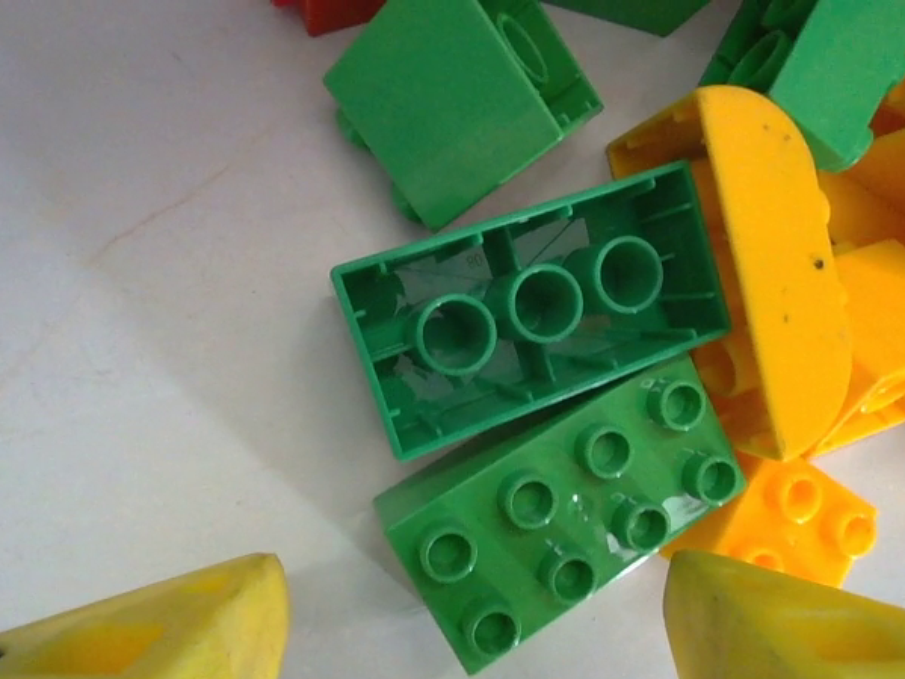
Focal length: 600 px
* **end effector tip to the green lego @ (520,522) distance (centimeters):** 1.2
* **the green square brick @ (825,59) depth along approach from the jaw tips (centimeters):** 4.1
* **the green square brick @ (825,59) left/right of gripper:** right
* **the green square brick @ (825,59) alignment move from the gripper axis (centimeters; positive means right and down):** [5.8, -7.5]
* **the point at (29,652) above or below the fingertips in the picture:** below
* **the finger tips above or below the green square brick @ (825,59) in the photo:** below
